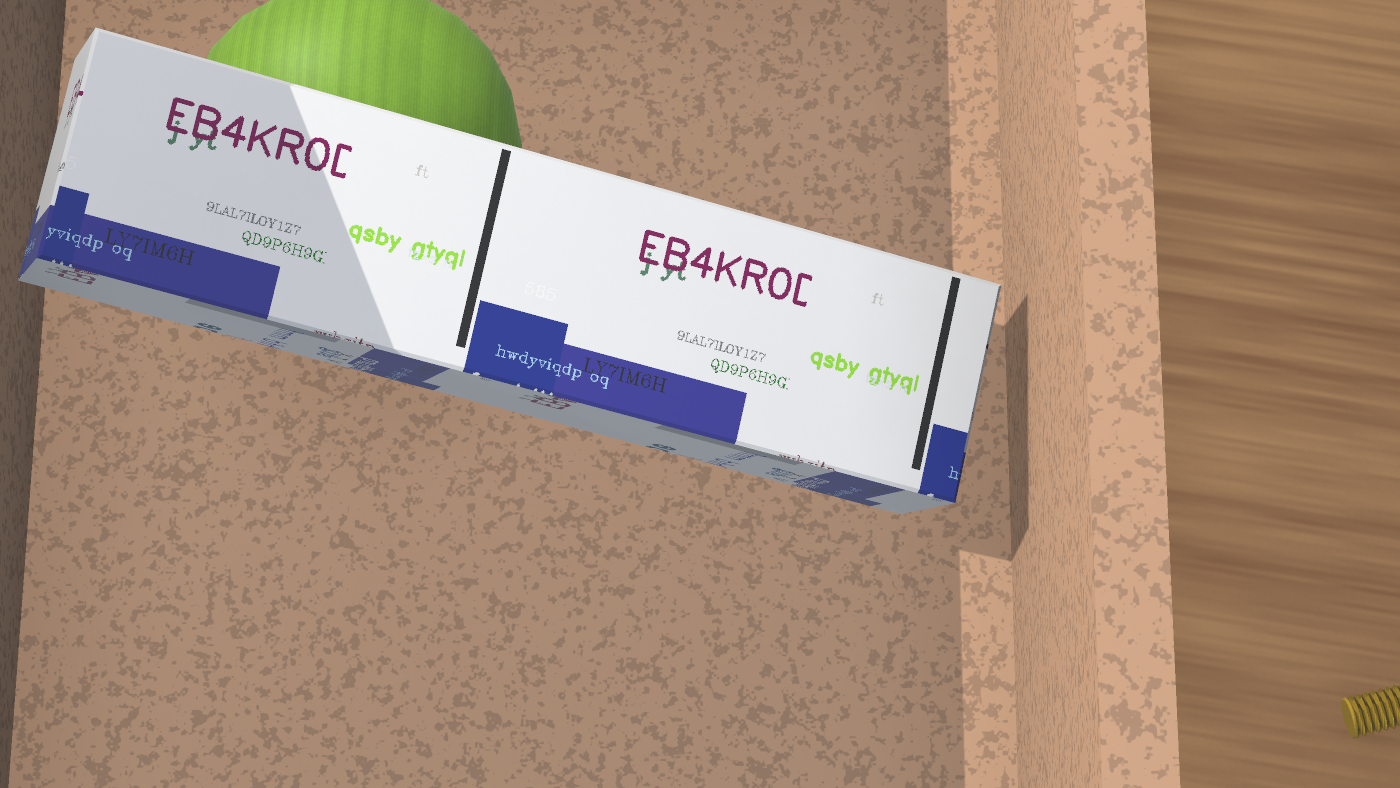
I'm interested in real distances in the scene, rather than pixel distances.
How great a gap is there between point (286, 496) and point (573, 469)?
0.069 metres

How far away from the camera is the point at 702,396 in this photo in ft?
2.552

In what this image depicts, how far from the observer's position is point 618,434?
80.2 cm

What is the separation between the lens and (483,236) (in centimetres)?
76.8

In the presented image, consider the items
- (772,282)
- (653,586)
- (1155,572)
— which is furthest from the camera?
(653,586)

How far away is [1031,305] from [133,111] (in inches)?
7.71

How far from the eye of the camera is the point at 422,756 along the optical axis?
852 millimetres

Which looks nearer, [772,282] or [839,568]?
[772,282]

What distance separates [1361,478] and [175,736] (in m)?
0.287

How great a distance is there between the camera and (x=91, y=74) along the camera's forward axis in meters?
0.748

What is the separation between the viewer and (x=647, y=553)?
86.9 centimetres

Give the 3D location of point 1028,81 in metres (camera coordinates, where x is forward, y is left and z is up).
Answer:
(0.799, -0.071, 0.068)

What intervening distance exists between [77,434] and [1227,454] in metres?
0.276

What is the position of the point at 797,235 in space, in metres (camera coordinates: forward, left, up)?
(0.788, -0.021, 0.034)

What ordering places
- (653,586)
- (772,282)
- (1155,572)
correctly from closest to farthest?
(1155,572) < (772,282) < (653,586)

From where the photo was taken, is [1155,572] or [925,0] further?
[925,0]

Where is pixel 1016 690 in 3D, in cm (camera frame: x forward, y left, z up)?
(85.0, -7.3, -6.9)

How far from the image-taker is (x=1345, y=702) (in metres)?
0.842

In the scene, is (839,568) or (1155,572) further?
(839,568)

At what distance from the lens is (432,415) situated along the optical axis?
0.882 metres

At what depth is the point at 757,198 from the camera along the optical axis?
901mm

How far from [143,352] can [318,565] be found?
71mm

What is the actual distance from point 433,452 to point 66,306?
98 mm
